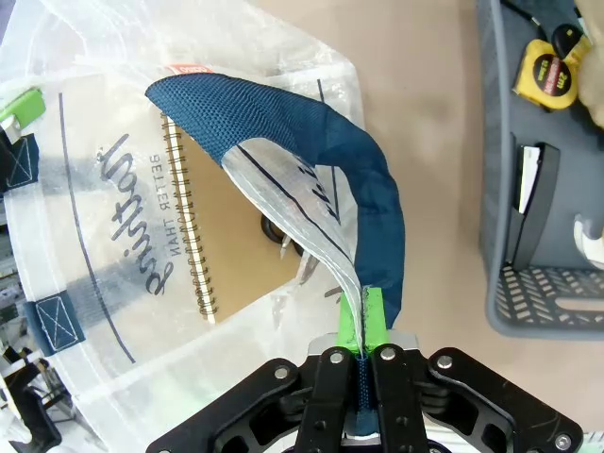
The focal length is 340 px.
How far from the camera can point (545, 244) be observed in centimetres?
30.6

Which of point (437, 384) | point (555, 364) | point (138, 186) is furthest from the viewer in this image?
point (555, 364)

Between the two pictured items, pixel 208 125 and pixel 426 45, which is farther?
pixel 426 45

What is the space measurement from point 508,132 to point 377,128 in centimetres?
14.9

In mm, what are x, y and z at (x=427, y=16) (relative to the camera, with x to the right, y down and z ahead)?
(126, -219, 279)

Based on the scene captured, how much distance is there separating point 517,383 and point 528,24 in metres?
0.43

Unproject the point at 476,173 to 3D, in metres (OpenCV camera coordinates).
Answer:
(0.175, -0.061, 0.310)

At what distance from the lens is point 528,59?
0.25 metres

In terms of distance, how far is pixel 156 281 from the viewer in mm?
266

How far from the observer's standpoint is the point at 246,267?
1.003 feet

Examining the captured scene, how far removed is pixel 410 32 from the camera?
28.9cm

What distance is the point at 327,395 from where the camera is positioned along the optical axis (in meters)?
0.08

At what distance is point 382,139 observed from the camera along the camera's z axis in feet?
1.06

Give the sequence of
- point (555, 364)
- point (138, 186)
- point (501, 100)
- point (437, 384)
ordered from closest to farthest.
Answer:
point (437, 384), point (501, 100), point (138, 186), point (555, 364)

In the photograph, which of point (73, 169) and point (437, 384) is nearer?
point (437, 384)

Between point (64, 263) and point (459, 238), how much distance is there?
36.1 cm

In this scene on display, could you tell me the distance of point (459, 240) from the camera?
0.33m

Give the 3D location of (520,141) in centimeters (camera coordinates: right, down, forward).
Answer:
(22.2, -9.4, 29.0)

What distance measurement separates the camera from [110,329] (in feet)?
0.78

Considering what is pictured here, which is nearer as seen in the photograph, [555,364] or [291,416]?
[291,416]

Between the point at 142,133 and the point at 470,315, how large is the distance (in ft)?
1.24

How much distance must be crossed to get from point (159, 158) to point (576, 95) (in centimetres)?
40.1

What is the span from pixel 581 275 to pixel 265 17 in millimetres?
443
